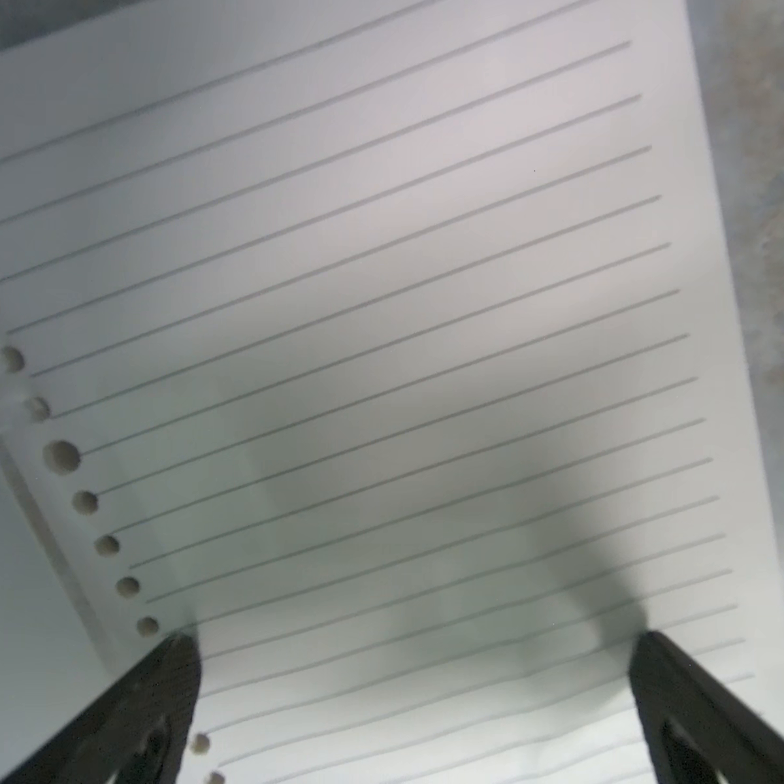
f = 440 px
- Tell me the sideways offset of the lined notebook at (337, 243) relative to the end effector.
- Left by 0.6 in.
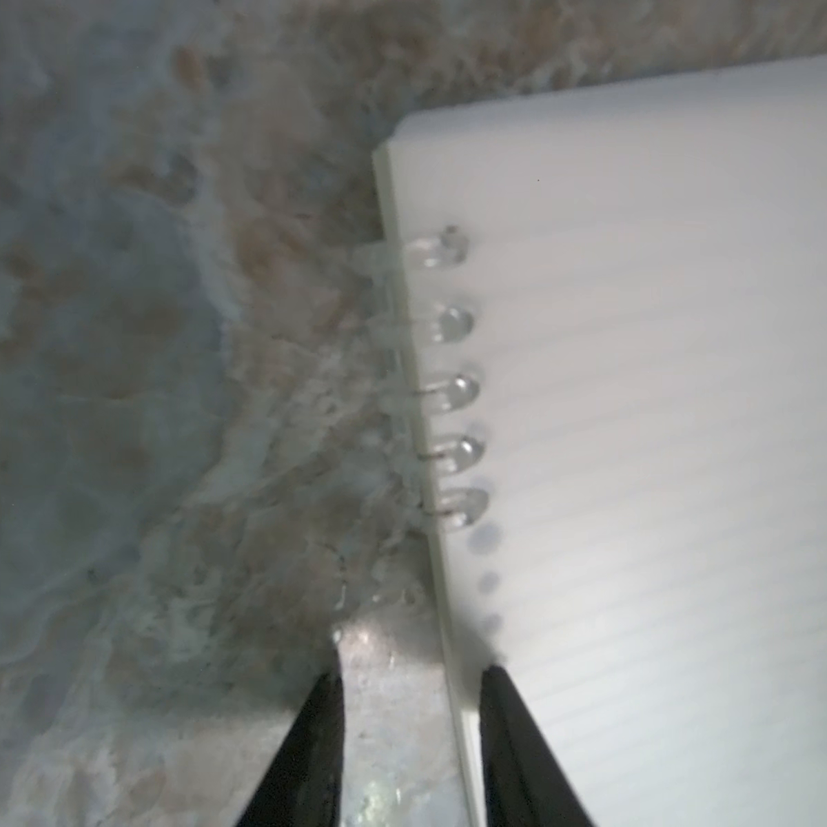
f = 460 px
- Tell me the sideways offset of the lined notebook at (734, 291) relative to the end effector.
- Right by 2.3 in.
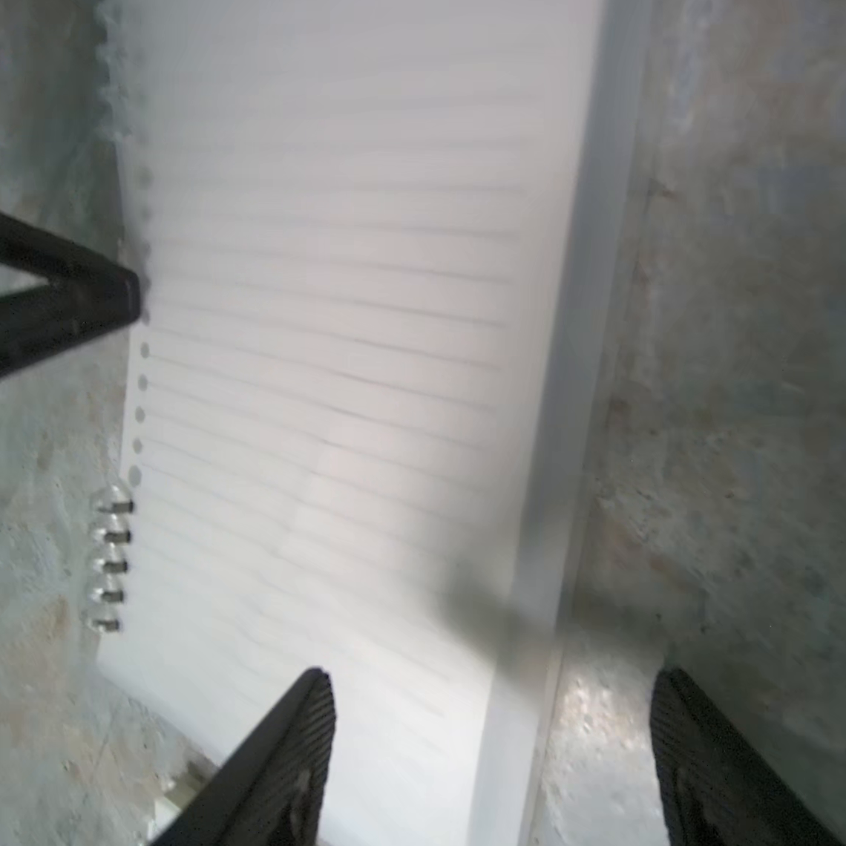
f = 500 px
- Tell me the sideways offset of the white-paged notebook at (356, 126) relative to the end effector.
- Left by 1.2 in.
